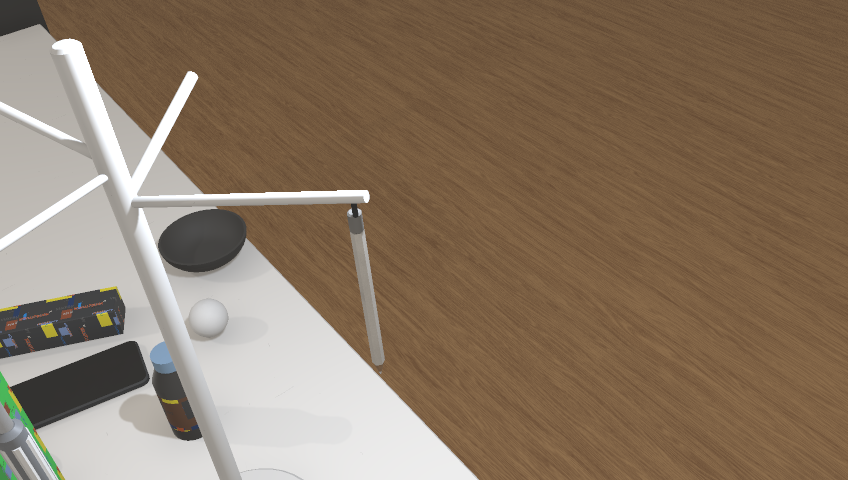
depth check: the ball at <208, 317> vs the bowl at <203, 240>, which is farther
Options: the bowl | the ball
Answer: the bowl
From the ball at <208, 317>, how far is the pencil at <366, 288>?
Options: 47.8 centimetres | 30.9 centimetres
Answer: 47.8 centimetres
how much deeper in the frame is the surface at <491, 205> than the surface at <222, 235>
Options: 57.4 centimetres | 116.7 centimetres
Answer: 116.7 centimetres
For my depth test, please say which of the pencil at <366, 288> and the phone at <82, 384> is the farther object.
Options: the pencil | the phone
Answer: the phone
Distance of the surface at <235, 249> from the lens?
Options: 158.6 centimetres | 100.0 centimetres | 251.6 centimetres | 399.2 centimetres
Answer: 100.0 centimetres
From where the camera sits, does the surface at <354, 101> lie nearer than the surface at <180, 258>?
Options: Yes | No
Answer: No
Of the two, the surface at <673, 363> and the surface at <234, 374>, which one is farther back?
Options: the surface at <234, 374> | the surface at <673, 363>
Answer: the surface at <673, 363>
